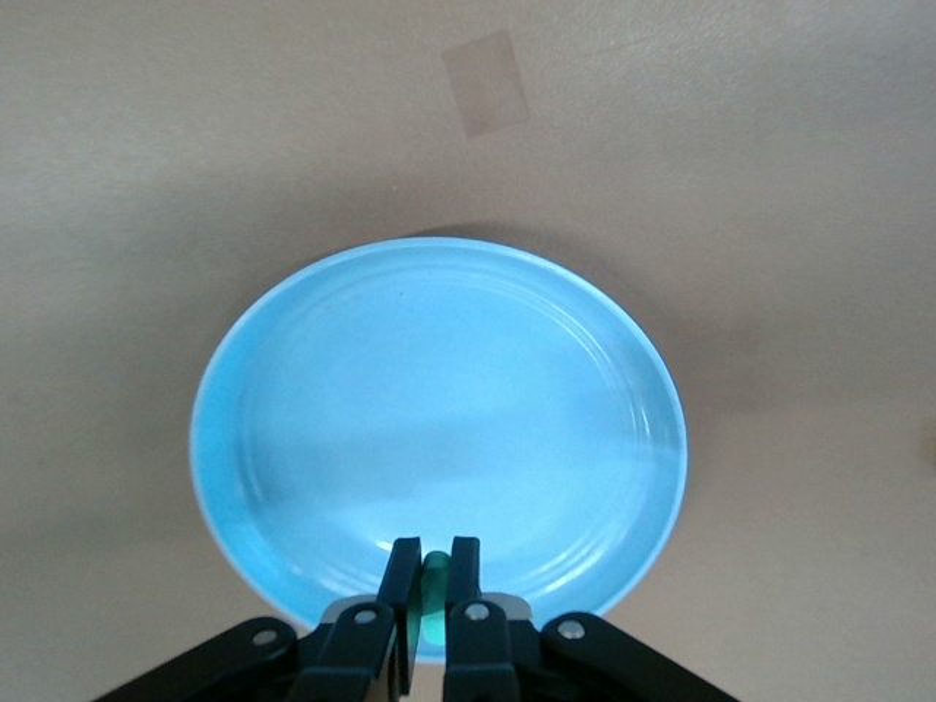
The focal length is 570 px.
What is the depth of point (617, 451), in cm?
24.2
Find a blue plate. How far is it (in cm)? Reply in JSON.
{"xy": [436, 391], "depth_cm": 23.5}
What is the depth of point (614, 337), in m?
0.215
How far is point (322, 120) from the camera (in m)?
0.201
